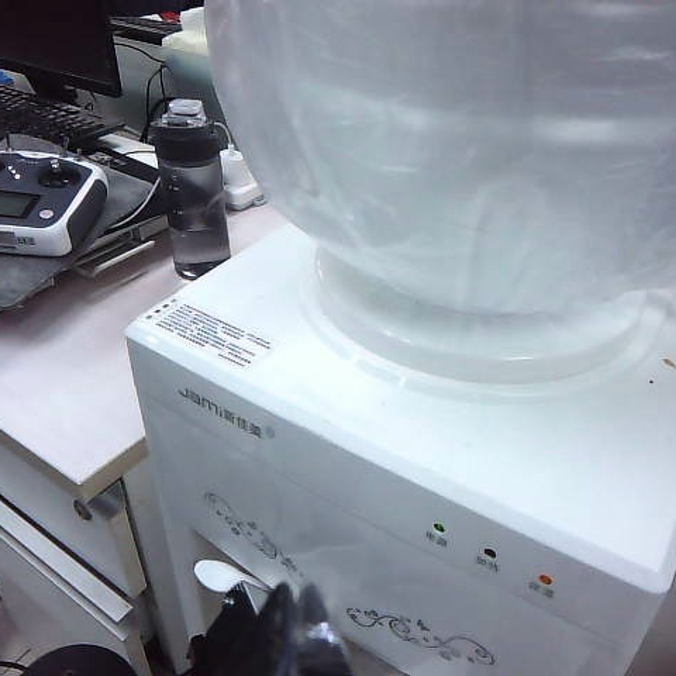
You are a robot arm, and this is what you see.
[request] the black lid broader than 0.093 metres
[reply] No.
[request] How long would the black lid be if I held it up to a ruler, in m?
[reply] 0.075 metres.
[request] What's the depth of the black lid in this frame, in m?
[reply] 0.696 metres.
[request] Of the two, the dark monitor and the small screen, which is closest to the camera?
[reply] The small screen.
